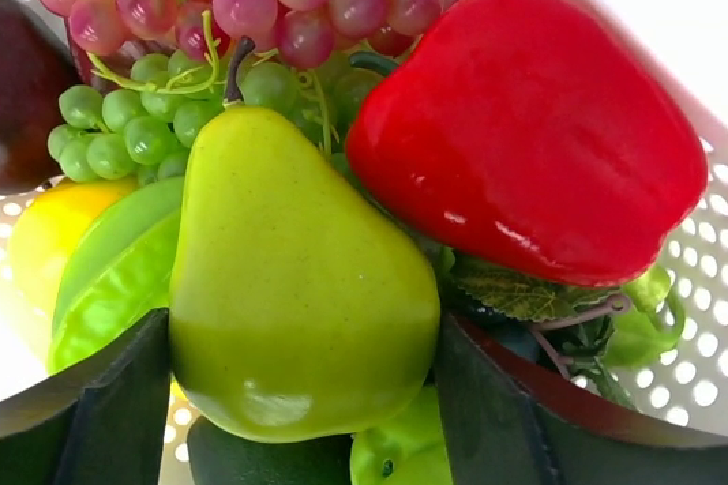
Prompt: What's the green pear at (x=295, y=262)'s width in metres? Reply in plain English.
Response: Side to side, the width of the green pear at (x=295, y=262) is about 0.068m.

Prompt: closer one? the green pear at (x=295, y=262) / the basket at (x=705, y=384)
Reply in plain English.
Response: From the camera's viewpoint, the closer of the green pear at (x=295, y=262) and the basket at (x=705, y=384) is the green pear.

